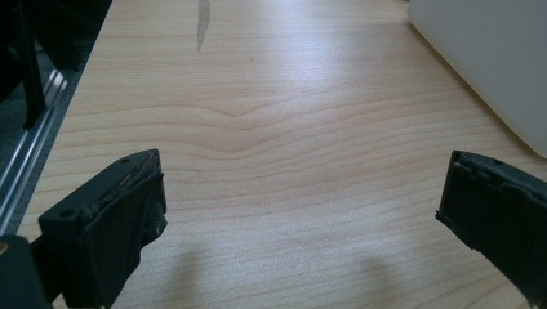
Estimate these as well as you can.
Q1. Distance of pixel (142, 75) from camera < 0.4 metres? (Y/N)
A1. Y.

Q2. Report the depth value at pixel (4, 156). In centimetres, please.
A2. Looks like 76.0 centimetres.

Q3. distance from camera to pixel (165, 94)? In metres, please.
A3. Roughly 0.158 metres.

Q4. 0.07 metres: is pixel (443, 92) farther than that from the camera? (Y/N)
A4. Y.

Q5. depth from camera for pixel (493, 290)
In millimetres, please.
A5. Somewhere near 104 millimetres.

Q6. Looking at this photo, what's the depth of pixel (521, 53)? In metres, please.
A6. Pixel (521, 53) sits about 0.144 metres away.

